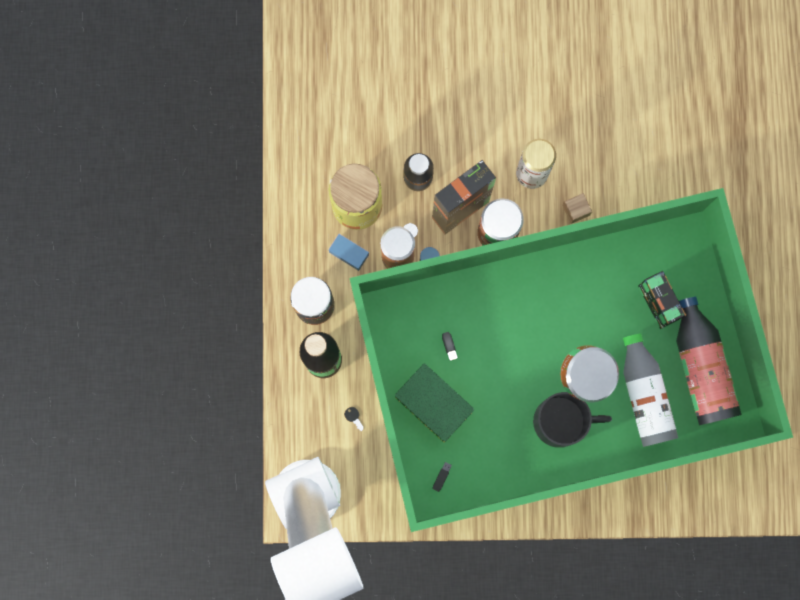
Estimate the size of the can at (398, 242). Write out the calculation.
Actual size ≈ 6.0 cm
Endpoints: (398, 226), (398, 265)
Apparent size = 265 - 226 = 39 px
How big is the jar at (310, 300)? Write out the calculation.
Actual size ≈ 6.2 cm
Endpoints: (293, 307), (331, 294)
Apparent size = √((331 - 293)² + (307 - 294)²) = 40 px
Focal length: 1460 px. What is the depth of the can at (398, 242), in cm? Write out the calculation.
Depth = focal length · actual size / apparent size = 1460 · 6.0 / 39 = 224.6 cm
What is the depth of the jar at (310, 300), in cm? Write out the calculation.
Depth = focal length · actual size / apparent size = 1460 · 6.2 / 40 = 226.3 cm
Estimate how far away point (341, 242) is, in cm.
236.6
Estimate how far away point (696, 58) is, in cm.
243.6
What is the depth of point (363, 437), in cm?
235.1
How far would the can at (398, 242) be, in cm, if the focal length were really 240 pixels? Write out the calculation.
Depth = focal length · actual size / apparent size = 240 · 6.0 / 39 = 36.9 cm
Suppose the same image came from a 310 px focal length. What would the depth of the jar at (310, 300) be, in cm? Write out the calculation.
Depth = focal length · actual size / apparent size = 310 · 6.2 / 40 = 48.0 cm
